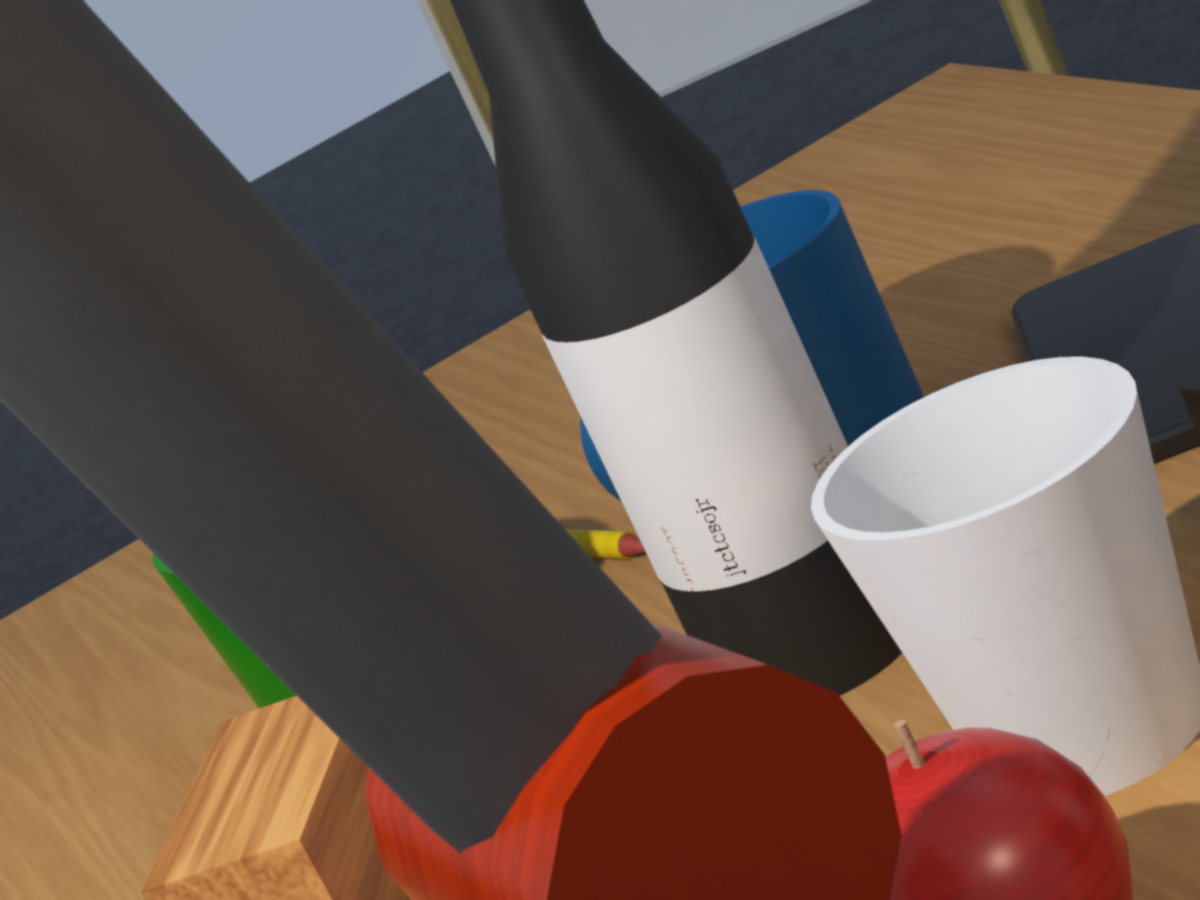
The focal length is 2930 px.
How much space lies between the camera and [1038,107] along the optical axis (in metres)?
1.13

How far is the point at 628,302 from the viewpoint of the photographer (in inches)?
28.51

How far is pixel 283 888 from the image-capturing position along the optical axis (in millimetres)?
698

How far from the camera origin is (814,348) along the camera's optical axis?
2.820 ft

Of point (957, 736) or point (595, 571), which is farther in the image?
point (957, 736)

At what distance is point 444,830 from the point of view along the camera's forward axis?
1.554 ft

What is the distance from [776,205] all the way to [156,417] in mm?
502

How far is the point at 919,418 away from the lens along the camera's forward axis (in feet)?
2.29

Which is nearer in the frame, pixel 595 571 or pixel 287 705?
pixel 595 571

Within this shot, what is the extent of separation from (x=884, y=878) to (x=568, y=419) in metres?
0.57

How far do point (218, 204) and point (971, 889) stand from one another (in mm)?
225

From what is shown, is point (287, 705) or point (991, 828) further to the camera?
point (287, 705)

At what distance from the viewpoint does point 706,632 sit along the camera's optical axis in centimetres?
76.8

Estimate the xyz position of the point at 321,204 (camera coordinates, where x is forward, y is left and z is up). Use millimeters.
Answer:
(4855, 461, 406)

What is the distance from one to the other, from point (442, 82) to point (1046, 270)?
14.341 ft

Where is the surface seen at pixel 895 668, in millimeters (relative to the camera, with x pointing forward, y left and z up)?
(765, -77, -57)

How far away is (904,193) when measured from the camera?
1.10 meters
